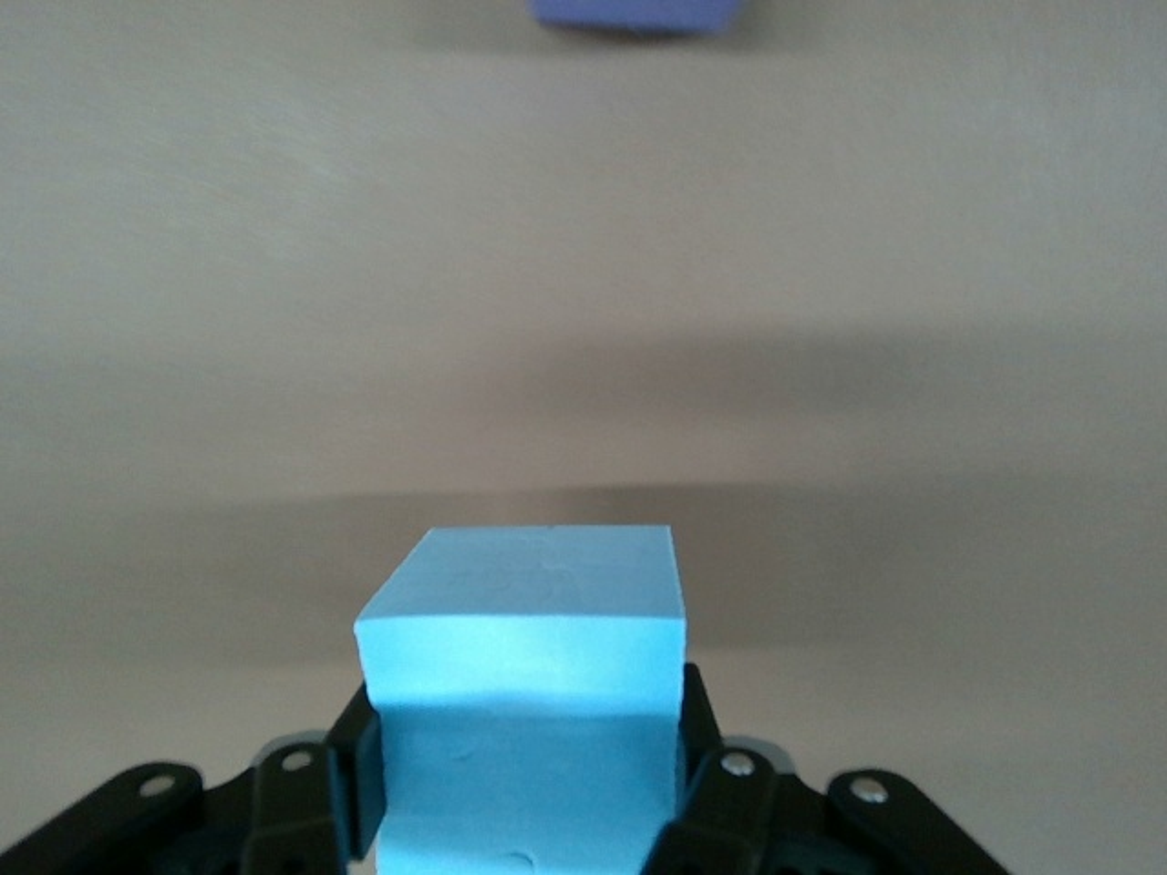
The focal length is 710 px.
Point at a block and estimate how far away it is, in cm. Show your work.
Position in the image: (520, 648)
Edge pixels: (371, 700), (679, 700)
Size in pixels = 679 - 371 = 308 px
Real size ≈ 5.9 cm
Depth = focal length * real size / size in pixels = 710 * 5.9 / 308 = 13.6 cm
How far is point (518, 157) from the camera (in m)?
0.231
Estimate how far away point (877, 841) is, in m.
0.095
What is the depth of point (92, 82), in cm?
22.0
